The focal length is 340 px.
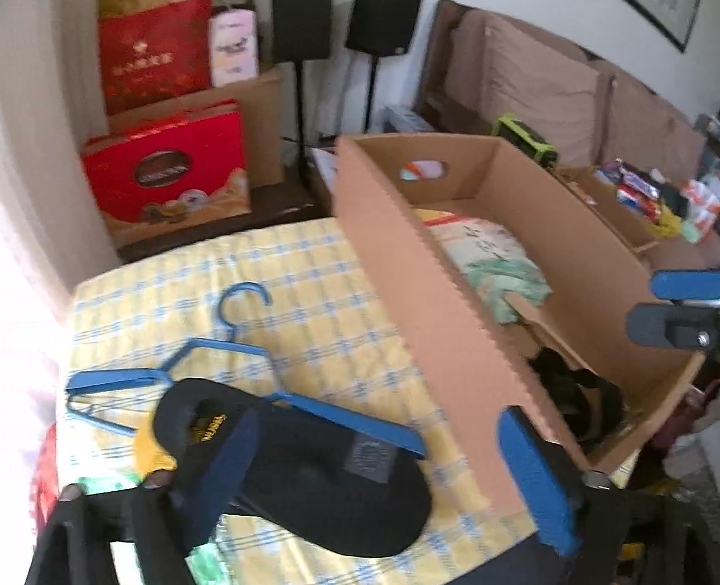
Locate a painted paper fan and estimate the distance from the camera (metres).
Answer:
(490, 274), 0.385 metres

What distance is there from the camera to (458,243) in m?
0.417

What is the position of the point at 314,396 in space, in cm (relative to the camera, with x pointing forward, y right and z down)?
(28.3, -3.9, 8.7)

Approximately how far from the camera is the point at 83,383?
249mm

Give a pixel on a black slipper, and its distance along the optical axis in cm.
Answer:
(311, 458), 22.5 cm

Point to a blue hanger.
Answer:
(227, 346)

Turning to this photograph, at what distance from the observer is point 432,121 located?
38.77 inches

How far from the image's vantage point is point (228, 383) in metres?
0.282

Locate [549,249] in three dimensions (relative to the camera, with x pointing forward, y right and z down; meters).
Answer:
(0.397, 0.243, -0.059)

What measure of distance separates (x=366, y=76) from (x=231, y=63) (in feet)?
1.782

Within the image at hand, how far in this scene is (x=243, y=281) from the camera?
0.357m

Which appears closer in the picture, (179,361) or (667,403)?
(667,403)

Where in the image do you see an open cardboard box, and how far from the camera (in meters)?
(424, 291), 0.264 meters

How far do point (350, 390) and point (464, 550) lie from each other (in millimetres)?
167

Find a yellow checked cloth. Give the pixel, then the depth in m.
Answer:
[295,303], 0.346 m

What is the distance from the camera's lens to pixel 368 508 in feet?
0.670

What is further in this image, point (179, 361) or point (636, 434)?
point (179, 361)

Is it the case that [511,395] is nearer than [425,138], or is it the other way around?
[511,395]

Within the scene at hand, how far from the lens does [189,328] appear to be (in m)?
0.312

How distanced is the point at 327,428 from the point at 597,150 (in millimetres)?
1441

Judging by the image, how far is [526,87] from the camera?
807 millimetres

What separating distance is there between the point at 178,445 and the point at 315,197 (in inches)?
26.22
